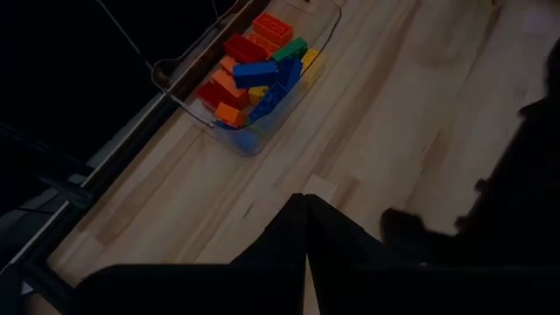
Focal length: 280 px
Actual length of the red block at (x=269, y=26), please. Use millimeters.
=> 77 mm
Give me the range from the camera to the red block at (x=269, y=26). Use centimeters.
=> 50.6 cm
